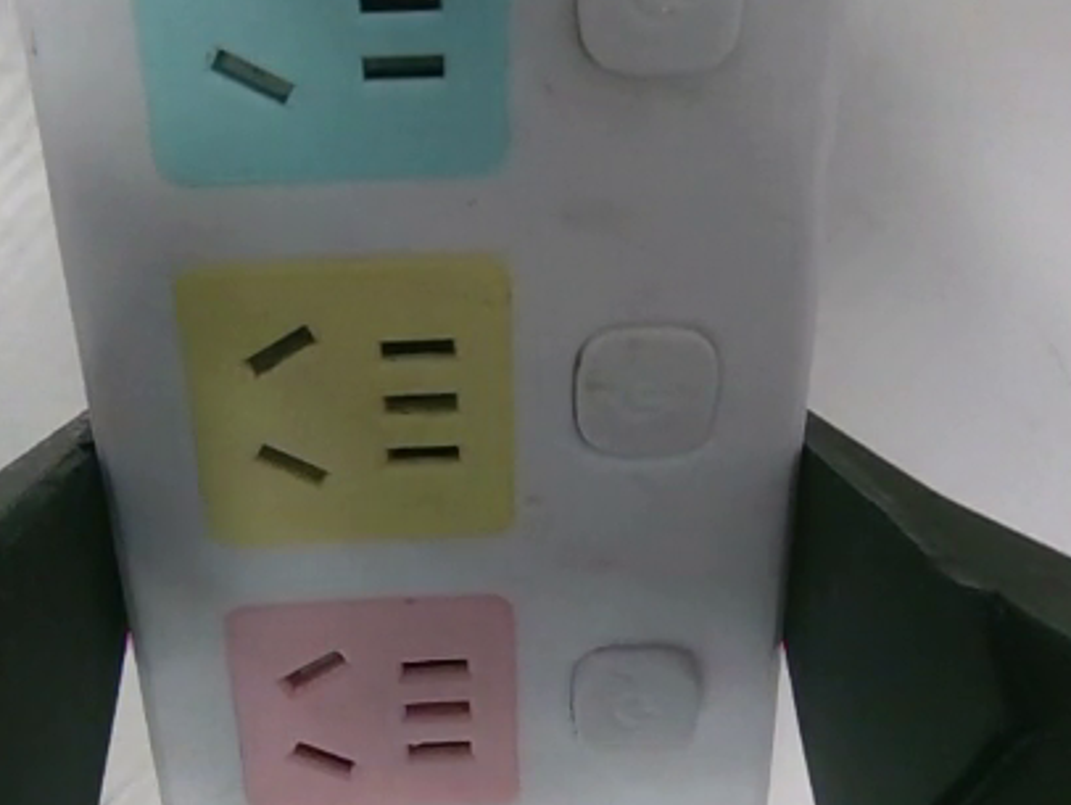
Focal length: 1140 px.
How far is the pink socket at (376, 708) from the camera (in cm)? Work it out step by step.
Actual span ≈ 3.1 cm
Edge pixels: (239, 716), (516, 701)
Span in the image = √((516 - 239)² + (716 - 701)²) = 277 px
Depth = focal length × actual span / span in the image = 1140 × 3.1 / 277 = 12.8 cm
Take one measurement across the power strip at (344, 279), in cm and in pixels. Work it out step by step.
Actual span ≈ 7.4 cm
Edge pixels: (69, 279), (813, 279)
Span in the image = 813 - 69 = 744 px
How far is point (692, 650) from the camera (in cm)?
12.6
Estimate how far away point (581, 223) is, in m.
0.110
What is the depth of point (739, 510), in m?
0.121
